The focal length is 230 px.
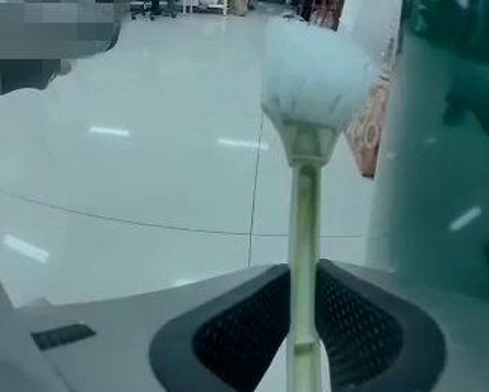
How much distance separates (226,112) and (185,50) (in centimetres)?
115.6

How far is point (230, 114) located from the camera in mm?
1051

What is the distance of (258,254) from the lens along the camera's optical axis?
595 mm

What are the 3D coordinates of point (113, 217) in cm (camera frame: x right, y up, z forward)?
(-37.2, -6.8, 65.6)

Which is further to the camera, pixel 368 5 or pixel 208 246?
pixel 368 5

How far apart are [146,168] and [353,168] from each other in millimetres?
757

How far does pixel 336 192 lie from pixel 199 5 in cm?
439.5

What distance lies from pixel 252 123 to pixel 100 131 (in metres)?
0.662

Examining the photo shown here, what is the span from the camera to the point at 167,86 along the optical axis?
4.041ft

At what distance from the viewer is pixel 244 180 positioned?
2.512 ft

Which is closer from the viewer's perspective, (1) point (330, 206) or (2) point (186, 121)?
(1) point (330, 206)

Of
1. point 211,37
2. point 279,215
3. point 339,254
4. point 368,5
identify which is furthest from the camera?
point 211,37

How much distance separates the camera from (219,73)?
140.1 centimetres

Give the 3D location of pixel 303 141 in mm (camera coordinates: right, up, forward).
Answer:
(28, 26, 106)

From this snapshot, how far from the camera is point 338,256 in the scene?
578 millimetres

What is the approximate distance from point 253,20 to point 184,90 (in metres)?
3.102

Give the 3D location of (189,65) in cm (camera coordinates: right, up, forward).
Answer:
(-42.4, 89.0, 148.2)

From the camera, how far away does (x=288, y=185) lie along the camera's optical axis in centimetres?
75.5

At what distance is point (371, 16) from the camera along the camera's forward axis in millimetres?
915

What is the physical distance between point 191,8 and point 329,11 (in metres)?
2.915

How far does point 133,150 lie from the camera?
853mm

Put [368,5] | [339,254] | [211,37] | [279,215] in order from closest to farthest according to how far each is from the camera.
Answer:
[339,254], [279,215], [368,5], [211,37]

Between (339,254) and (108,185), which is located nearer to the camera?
(339,254)
